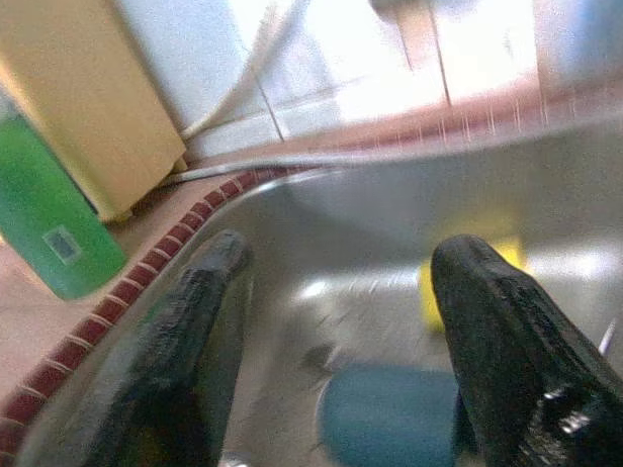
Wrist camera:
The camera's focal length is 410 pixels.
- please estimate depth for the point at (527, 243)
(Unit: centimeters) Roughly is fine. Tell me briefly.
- The depth of the point at (527, 243) is 36 centimeters.
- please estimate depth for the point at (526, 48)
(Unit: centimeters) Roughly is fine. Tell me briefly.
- The depth of the point at (526, 48) is 33 centimeters.
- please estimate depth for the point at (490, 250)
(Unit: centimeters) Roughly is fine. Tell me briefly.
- The depth of the point at (490, 250) is 9 centimeters.
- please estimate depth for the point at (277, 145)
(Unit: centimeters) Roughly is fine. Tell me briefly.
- The depth of the point at (277, 145) is 46 centimeters.
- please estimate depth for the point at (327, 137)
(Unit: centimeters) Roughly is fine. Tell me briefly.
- The depth of the point at (327, 137) is 43 centimeters.
